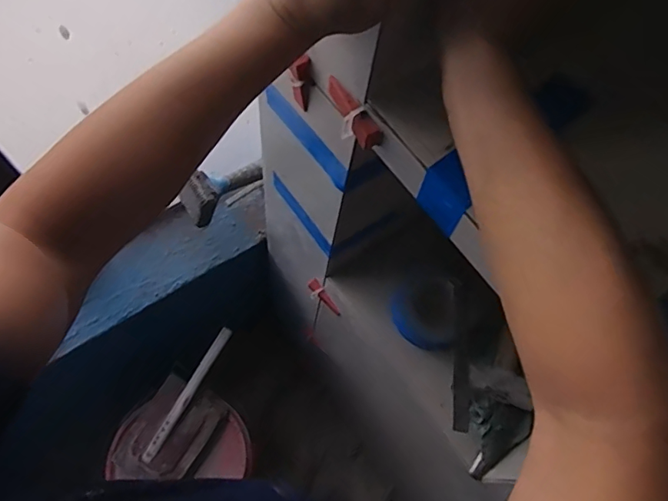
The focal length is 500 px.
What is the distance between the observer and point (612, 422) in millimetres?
230

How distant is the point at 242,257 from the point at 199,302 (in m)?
0.150

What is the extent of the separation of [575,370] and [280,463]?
140.5 cm

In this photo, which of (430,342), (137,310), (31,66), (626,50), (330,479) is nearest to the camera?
(626,50)

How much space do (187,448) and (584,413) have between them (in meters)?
1.043

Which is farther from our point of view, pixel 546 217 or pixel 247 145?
pixel 247 145

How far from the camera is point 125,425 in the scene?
1112mm

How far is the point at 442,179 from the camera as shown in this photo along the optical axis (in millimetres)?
390

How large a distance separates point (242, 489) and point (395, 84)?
35.7cm

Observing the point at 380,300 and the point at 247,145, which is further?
the point at 247,145

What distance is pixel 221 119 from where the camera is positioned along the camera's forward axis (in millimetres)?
369

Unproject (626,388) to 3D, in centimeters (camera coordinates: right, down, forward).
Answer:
(13.5, 6.4, 23.0)

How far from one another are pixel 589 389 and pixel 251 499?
28.9cm

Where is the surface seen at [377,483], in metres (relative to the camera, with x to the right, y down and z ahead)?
(0.126, 0.669, 1.432)

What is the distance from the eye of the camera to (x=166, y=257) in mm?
994

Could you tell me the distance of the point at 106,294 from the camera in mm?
952

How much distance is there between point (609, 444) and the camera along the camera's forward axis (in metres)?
0.227

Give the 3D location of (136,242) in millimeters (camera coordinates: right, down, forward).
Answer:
(-402, -17, 1014)

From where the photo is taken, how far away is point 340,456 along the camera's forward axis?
148.0cm

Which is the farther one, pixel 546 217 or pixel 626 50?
pixel 626 50

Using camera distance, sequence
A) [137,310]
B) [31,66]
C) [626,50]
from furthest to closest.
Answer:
[137,310] → [31,66] → [626,50]

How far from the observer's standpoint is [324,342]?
43.01 inches

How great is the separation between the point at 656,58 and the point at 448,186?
20.4 centimetres
